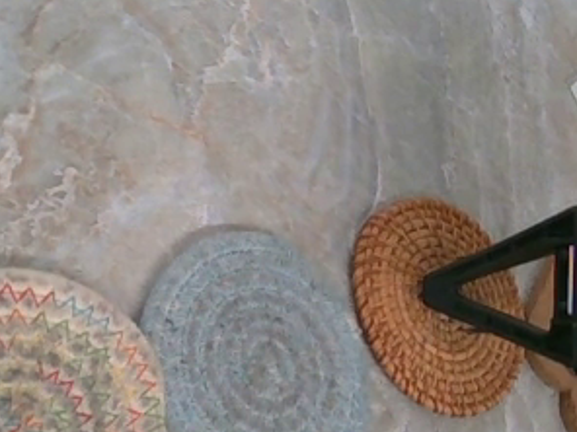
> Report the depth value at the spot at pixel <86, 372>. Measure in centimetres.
25.5 centimetres
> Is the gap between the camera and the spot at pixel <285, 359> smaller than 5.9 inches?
No
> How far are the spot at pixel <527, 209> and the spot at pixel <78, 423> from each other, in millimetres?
286 millimetres
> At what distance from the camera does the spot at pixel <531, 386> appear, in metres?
0.389 metres
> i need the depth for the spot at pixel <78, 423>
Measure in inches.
9.8 inches
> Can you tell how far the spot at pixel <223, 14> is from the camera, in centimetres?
36.3 centimetres
